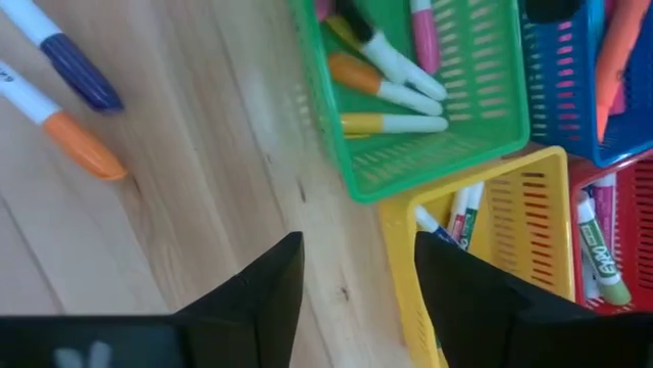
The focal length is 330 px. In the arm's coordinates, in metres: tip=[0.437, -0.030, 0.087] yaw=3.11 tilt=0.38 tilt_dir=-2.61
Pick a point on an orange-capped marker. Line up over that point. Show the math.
Orange-capped marker: at (352, 72)
Where the gripper would land: (293, 191)
Offset right in the picture ≈ 0.034 m
Offset up in the picture ≈ 0.070 m
Picture right, in the arm's axes = (cos(yaw), sin(yaw)) = (cos(3.11), sin(3.11)) = (-1.000, 0.032)
Picture up, in the arm's axes = (-sin(yaw), cos(yaw)) = (-0.032, -1.000)
Move = offset right × picture right + offset up × picture up = 0.034 × (-1.000, 0.032) + 0.070 × (-0.032, -1.000) = (-0.036, -0.069) m
Target = tip + move = (0.437, -0.030) + (-0.036, -0.069) = (0.401, -0.099) m
Length of the move = √((-0.036)² + (-0.069)²) = 0.078 m
Lined up before moving (within 0.02 m)? 0.078 ≥ 0.02, so no
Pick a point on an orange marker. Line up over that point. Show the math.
Orange marker: at (89, 153)
Where the gripper would land: (293, 191)
Offset right in the picture ≈ -0.100 m
Offset up in the picture ≈ 0.026 m
Picture right, in the arm's axes = (cos(yaw), sin(yaw)) = (cos(3.11), sin(3.11)) = (-1.000, 0.032)
Picture up, in the arm's axes = (-sin(yaw), cos(yaw)) = (-0.032, -1.000)
Move = offset right × picture right + offset up × picture up = -0.100 × (-1.000, 0.032) + 0.026 × (-0.032, -1.000) = (0.099, -0.029) m
Target = tip + move = (0.437, -0.030) + (0.099, -0.029) = (0.536, -0.059) m
Length of the move = √(0.099² + (-0.029)²) = 0.103 m
Lined up before moving (within 0.02 m)? 0.103 ≥ 0.02, so no
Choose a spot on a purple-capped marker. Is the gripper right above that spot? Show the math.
Purple-capped marker: at (73, 65)
Where the gripper would land: (293, 191)
Offset right in the picture ≈ -0.102 m
Offset up in the picture ≈ 0.066 m
Picture right, in the arm's axes = (cos(yaw), sin(yaw)) = (cos(3.11), sin(3.11)) = (-1.000, 0.032)
Picture up, in the arm's axes = (-sin(yaw), cos(yaw)) = (-0.032, -1.000)
Move = offset right × picture right + offset up × picture up = -0.102 × (-1.000, 0.032) + 0.066 × (-0.032, -1.000) = (0.100, -0.069) m
Target = tip + move = (0.437, -0.030) + (0.100, -0.069) = (0.537, -0.099) m
Length of the move = √(0.100² + (-0.069)²) = 0.121 m
Lined up (within 0.02 m)? 0.121 ≥ 0.02, so no
